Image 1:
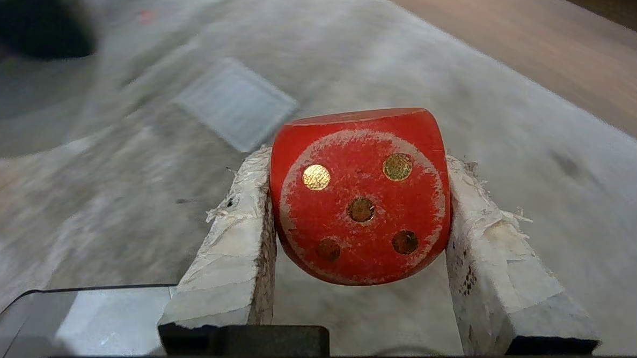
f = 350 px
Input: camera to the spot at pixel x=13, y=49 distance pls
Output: 103.7 cm
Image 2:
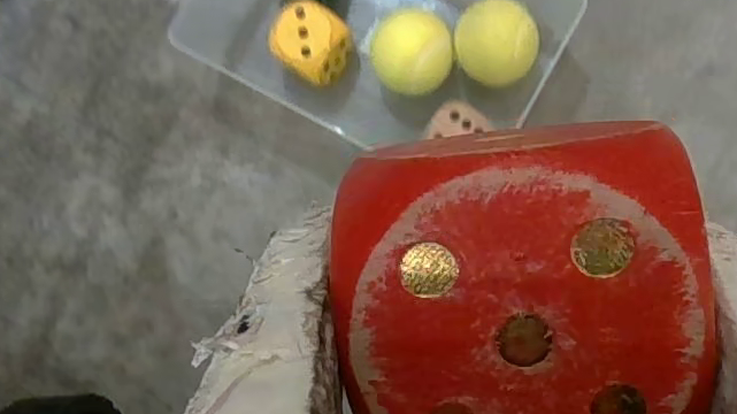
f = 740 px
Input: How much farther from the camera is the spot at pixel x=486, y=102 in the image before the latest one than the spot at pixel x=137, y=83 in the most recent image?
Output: 10.2 cm
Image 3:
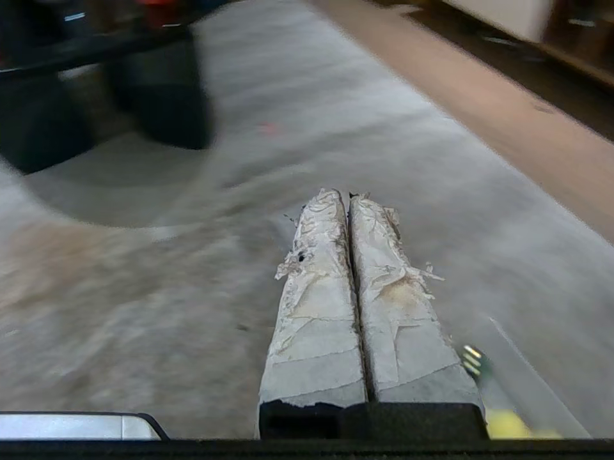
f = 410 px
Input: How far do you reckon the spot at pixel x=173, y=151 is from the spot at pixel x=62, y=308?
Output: 53.5 cm
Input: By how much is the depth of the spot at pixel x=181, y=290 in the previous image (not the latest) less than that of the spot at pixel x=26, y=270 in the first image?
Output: 11.4 cm
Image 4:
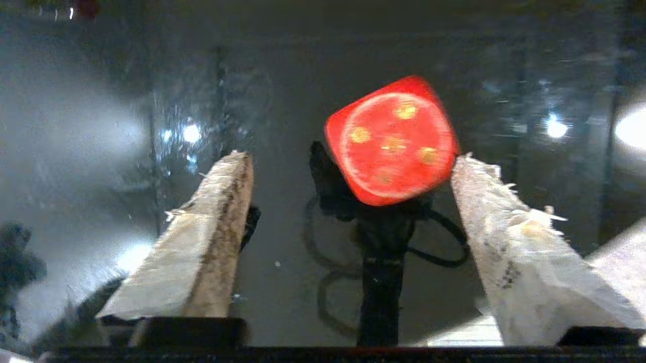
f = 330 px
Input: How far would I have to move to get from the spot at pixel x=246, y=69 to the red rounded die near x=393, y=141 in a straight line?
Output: 11.2 cm
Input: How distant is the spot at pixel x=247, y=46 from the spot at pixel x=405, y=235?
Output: 15.2 cm
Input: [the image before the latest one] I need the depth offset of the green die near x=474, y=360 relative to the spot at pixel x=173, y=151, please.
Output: -47.9 cm
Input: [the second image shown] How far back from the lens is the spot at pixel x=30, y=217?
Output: 66.7 cm
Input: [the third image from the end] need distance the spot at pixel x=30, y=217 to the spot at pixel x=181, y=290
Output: 14.6 cm
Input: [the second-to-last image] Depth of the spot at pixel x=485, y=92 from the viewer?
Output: 131.3 cm
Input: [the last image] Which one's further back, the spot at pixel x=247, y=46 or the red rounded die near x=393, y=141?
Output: The spot at pixel x=247, y=46
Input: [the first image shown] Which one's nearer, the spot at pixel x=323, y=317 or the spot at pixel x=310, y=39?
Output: The spot at pixel x=323, y=317
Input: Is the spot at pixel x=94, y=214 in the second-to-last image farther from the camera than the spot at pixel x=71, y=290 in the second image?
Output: Yep
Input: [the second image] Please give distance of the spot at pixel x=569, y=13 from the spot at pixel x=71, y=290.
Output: 46.3 cm
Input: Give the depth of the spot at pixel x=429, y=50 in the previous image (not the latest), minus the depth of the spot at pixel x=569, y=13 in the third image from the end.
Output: 97.5 cm
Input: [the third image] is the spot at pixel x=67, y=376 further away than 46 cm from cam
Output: Yep
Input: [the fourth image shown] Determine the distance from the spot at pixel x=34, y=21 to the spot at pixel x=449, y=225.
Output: 30.8 cm
